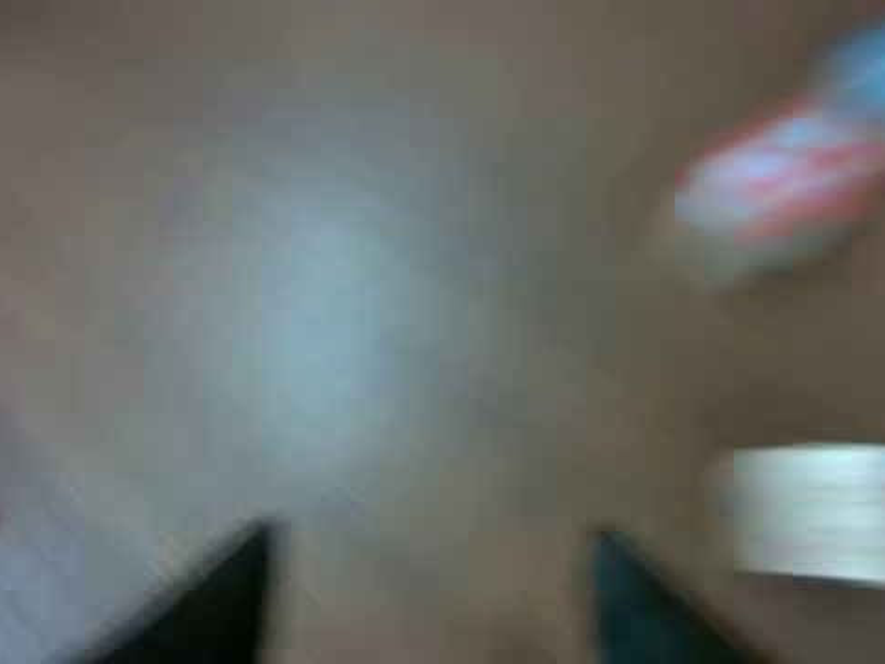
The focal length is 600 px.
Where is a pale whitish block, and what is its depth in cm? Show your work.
Location: (854, 498)
Edge pixels: (865, 583), (872, 447)
Size in pixels = sqrt((872 - 865)^2 + (583 - 447)^2) = 136 px
Physical size ≈ 3.4 cm
Depth = focal length * physical size / size in pixels = 600 * 3.4 / 136 = 15.0 cm
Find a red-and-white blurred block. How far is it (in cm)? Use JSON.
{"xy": [780, 185], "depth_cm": 17.8}
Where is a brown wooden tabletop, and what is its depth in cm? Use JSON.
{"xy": [310, 277], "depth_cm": 22.6}
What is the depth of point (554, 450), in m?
0.19
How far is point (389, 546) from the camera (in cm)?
19.0
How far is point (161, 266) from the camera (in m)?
0.24
